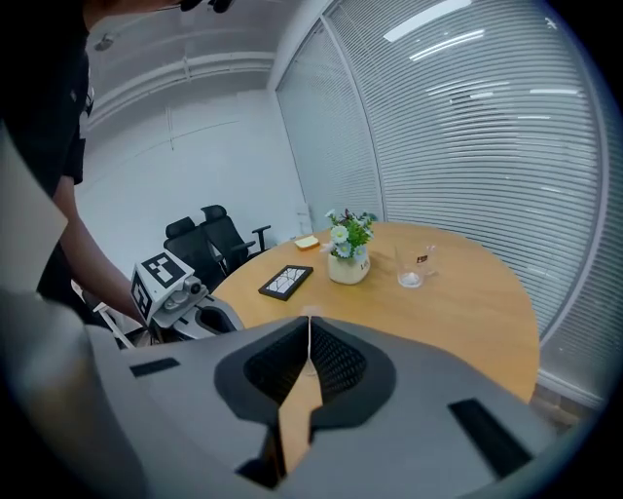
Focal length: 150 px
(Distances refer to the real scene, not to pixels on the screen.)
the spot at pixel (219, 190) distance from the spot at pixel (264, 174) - 0.58 metres
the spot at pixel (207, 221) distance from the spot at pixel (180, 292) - 1.48 metres
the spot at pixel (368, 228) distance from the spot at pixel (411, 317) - 0.22 metres
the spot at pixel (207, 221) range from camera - 1.30 metres
